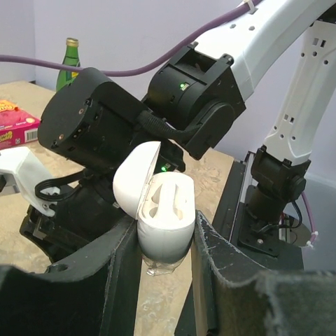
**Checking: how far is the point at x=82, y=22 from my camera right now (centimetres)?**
77.9 cm

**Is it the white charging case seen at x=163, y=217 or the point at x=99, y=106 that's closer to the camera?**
the white charging case seen at x=163, y=217

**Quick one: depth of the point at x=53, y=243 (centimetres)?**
25.5 cm

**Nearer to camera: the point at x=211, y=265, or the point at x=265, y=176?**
the point at x=211, y=265

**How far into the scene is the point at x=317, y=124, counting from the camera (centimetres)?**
38.4 cm

